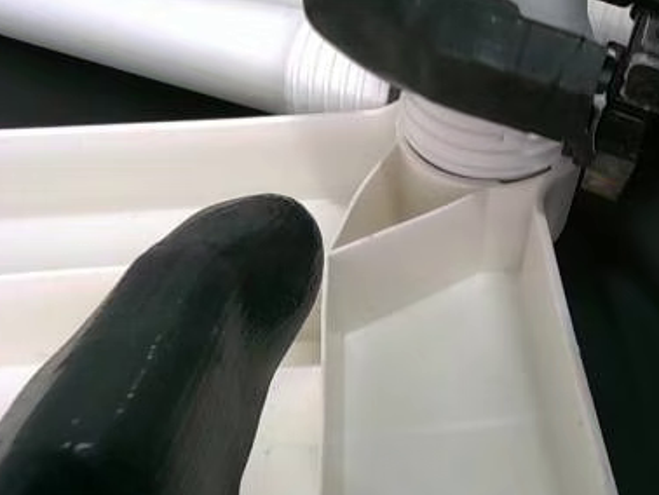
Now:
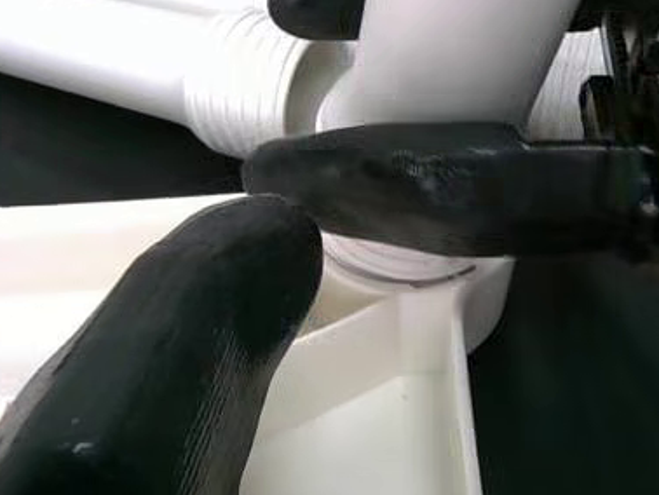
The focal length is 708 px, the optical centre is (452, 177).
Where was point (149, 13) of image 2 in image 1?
[198, 12]
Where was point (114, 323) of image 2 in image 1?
on the gripper
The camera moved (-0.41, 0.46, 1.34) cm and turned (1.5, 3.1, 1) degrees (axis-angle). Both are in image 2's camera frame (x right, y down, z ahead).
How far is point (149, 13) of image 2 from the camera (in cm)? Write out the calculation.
Same point in image 1: (198, 12)
Lens distortion: small
Without the rotation = (198, 12) rotated by (-1.5, -3.1, -1) degrees = (153, 33)
Parallax in y = 33 - 13 = 20 px
Pixels from centre = 33 - 177 = -144 px
Depth = (focal length × move down - pixels from centre × move ahead) / parallax = (708 × 0.46 - (-144) × 1.34) / 20 = (325.68 - (-192.96)) / 20 = 518.64 / 20 = 25.9 cm
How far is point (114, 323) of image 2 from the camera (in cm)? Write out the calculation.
Same point in image 1: it moves with the camera, so can't triangulate
Estimated depth ≈ 6.4 cm
